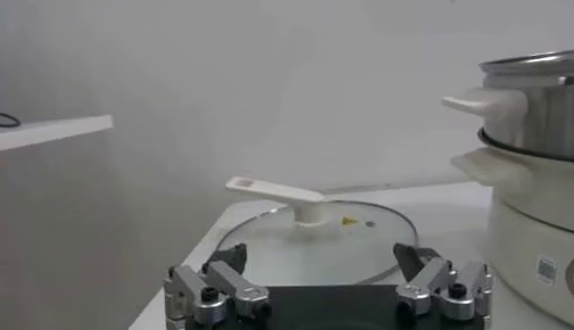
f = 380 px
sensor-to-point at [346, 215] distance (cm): 59
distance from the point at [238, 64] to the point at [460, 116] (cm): 45
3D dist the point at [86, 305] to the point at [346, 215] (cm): 79
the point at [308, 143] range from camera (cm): 77
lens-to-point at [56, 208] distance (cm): 94
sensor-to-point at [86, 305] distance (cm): 99
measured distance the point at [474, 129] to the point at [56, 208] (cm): 97
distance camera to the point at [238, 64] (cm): 76
